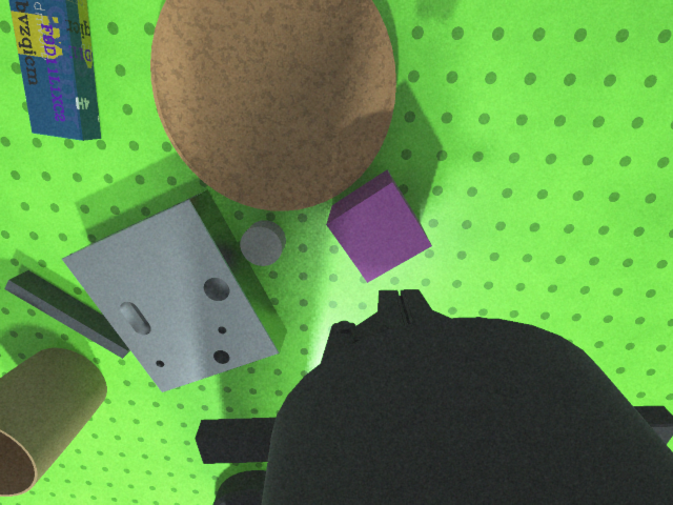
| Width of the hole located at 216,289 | 1.6 cm |
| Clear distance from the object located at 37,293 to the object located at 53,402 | 3.5 cm |
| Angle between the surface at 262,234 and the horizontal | 1 degree |
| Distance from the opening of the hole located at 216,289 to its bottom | 1.0 cm |
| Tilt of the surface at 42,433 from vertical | 0 degrees |
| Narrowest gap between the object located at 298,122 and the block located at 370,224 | 0.5 cm |
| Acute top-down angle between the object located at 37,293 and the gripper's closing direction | 38 degrees |
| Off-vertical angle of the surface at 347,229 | 90 degrees |
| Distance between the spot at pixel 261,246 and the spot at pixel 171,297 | 6.5 cm |
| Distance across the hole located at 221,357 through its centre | 1.1 cm |
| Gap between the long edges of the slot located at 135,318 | 1.2 cm |
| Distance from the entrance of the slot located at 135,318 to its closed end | 1.0 cm |
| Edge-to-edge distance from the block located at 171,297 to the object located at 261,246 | 0.6 cm |
